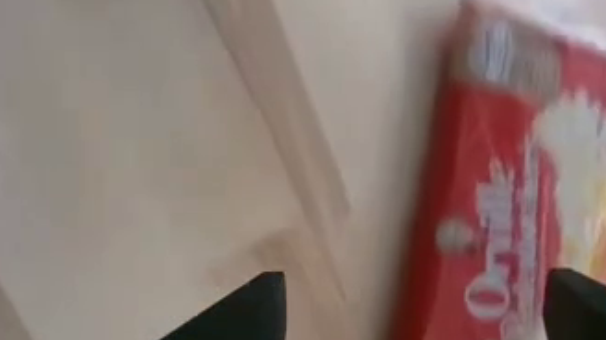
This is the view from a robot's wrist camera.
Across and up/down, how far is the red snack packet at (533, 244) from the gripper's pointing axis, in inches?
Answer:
Right by 1.9 in, then down by 1.5 in.
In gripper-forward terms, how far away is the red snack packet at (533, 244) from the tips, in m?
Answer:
~0.108 m.
